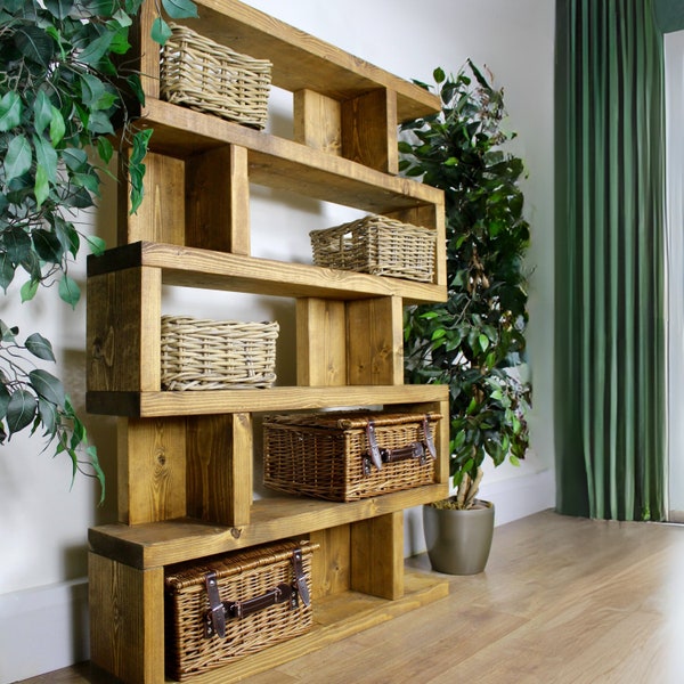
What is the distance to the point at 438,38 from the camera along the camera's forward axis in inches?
108

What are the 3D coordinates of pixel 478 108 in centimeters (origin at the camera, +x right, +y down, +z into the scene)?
(47, -80, 245)

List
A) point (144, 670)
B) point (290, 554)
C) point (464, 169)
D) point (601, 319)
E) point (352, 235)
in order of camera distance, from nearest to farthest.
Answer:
1. point (144, 670)
2. point (290, 554)
3. point (352, 235)
4. point (464, 169)
5. point (601, 319)

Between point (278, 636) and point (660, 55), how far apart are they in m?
2.72

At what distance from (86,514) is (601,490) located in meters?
2.19

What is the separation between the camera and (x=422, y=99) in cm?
208

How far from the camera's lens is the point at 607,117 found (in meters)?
3.06

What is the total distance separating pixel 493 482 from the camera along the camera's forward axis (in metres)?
2.93

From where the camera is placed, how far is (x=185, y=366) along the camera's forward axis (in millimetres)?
1420

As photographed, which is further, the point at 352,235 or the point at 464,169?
the point at 464,169

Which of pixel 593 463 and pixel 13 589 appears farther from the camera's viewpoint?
pixel 593 463

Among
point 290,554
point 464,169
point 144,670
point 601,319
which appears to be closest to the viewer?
point 144,670

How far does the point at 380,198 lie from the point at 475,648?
1.20 m

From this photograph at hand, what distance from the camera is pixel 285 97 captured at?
2104mm

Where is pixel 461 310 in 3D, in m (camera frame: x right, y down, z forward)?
(0.40, -0.11, 2.38)

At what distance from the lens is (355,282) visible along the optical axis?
1.80 m

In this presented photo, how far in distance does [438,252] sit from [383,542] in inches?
32.9

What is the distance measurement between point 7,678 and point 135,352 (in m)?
0.71

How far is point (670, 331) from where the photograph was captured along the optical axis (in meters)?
2.90

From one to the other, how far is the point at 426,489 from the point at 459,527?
28cm

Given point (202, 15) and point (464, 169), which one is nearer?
point (202, 15)

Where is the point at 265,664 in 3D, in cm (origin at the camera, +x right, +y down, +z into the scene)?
(-16, 68, 149)

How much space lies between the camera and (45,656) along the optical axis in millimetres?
1485
